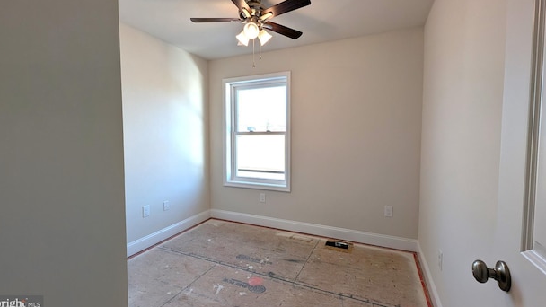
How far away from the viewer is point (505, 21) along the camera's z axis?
77 cm

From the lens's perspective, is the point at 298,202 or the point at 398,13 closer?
the point at 398,13

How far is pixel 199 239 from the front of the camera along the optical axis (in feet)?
9.09

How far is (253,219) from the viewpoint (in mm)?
3214

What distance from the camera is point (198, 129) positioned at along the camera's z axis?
10.8 ft

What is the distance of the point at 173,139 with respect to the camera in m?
2.90

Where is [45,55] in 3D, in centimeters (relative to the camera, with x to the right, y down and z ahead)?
(-68, -29, 66)

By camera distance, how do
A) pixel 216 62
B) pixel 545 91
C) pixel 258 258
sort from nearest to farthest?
pixel 545 91 → pixel 258 258 → pixel 216 62

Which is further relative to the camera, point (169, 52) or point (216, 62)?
point (216, 62)

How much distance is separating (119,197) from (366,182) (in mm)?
2414

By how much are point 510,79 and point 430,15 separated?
1.93 meters

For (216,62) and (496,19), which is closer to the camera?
(496,19)

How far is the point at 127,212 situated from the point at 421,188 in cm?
313

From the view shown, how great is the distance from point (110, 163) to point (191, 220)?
2.57m

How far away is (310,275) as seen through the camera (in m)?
2.03

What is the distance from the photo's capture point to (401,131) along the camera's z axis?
2383 mm

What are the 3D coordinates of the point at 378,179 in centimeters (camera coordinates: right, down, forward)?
(123, 31, 252)

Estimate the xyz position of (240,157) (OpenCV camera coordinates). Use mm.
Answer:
(-518, 63, 3496)

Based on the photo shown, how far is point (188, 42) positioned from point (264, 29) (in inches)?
48.5

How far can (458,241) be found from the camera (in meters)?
1.22

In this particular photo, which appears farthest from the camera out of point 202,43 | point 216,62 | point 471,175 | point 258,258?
point 216,62

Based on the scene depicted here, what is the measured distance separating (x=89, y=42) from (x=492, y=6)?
157 cm

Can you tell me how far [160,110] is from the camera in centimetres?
270
